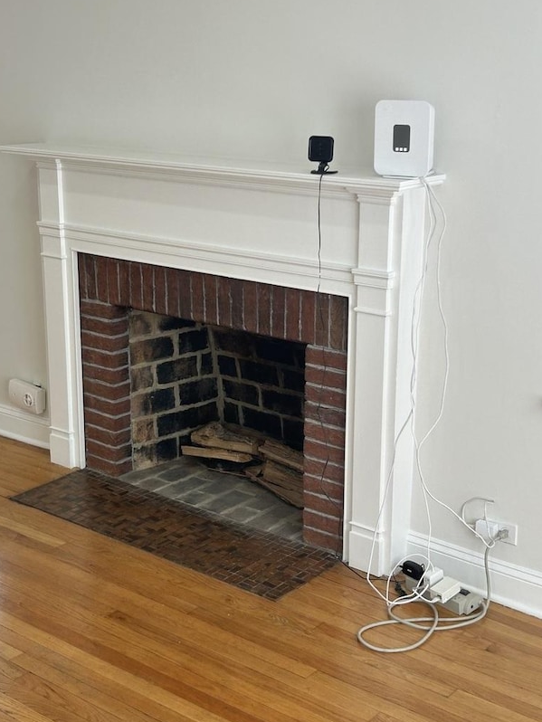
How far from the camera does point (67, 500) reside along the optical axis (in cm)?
366

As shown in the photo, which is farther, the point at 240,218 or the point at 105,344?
the point at 105,344

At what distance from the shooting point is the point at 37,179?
12.8ft

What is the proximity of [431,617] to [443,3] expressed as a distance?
1.73 metres

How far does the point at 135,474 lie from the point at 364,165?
160 centimetres

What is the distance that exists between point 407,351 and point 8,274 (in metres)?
1.95

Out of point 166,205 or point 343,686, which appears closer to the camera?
point 343,686

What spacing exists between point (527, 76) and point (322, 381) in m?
1.09

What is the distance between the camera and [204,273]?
3367 mm

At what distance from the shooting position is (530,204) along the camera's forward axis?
8.81 feet

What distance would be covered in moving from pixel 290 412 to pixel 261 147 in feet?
3.60

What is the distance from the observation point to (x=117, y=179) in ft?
11.5

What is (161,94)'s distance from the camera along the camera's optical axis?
11.3 feet

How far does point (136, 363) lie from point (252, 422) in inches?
21.4

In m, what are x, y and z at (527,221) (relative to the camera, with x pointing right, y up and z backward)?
(0.70, 0.38, -2.70)

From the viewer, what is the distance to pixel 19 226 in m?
4.06

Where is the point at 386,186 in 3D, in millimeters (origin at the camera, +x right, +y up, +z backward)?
(319, 480, -2732)

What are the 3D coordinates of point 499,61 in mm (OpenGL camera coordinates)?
(611, 804, -2656)

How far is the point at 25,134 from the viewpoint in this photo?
3.93m

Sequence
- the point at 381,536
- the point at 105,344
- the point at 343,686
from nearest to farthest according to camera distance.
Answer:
1. the point at 343,686
2. the point at 381,536
3. the point at 105,344

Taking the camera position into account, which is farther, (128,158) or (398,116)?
(128,158)

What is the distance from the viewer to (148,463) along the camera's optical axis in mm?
3966

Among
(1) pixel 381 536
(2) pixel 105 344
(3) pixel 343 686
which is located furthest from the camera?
(2) pixel 105 344
